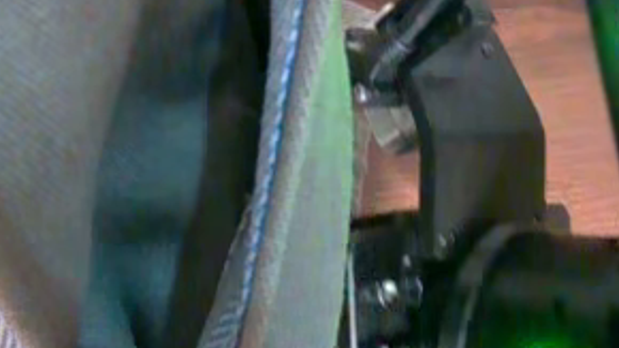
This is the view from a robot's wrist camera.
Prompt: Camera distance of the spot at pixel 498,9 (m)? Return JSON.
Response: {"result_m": 0.325}

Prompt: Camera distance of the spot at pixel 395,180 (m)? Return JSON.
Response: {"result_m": 0.308}

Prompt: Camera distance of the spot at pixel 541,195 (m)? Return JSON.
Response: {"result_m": 0.206}

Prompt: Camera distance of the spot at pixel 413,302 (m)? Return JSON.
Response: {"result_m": 0.188}

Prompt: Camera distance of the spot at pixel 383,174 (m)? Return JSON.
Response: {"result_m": 0.305}

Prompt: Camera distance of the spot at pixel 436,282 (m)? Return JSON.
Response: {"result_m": 0.186}

